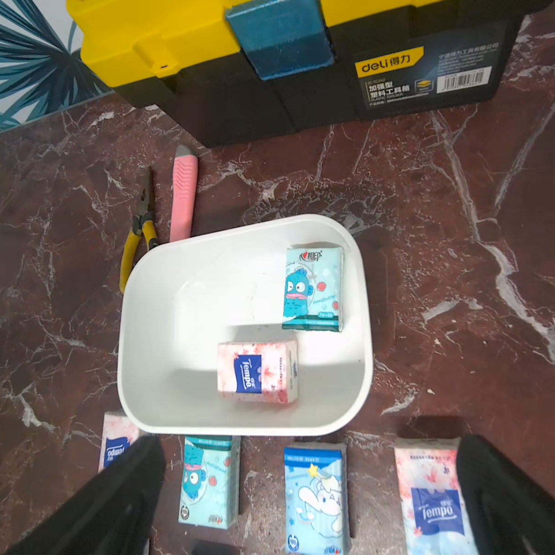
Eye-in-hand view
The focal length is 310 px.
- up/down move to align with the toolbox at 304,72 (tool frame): 11.2 cm up
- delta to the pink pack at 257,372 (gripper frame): 4.9 cm to the left, then 11.8 cm down, then 15.9 cm forward
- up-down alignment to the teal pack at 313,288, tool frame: 5.2 cm down
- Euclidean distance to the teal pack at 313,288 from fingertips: 19.6 cm
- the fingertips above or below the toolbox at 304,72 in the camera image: below
